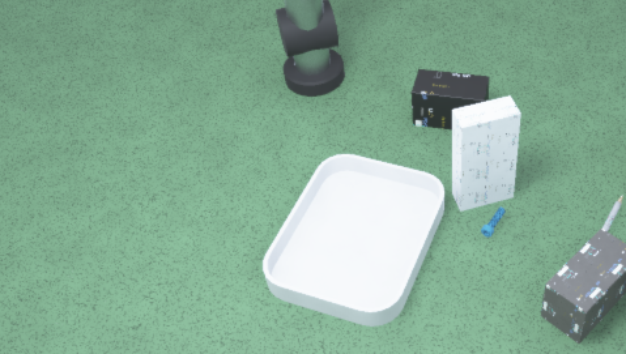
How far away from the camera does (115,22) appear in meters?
1.703

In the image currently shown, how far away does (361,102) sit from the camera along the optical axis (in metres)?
1.440

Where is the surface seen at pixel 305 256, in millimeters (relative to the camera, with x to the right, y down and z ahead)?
(-11, 122, 1214)

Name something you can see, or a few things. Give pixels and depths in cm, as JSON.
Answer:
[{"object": "box", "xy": [444, 96], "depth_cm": 130.7}]

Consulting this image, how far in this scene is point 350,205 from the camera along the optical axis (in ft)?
4.170

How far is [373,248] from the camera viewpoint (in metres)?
1.207

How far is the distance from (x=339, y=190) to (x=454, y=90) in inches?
10.25

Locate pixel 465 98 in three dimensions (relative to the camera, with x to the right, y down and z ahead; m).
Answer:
(0.258, -0.133, 1.297)

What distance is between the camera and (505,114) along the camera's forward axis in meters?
1.106

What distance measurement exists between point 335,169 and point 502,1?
1.902 ft

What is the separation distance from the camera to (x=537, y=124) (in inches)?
52.93

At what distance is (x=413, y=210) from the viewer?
1.246 meters

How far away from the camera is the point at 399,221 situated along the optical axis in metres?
1.236

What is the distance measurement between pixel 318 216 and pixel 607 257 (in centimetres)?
45.6
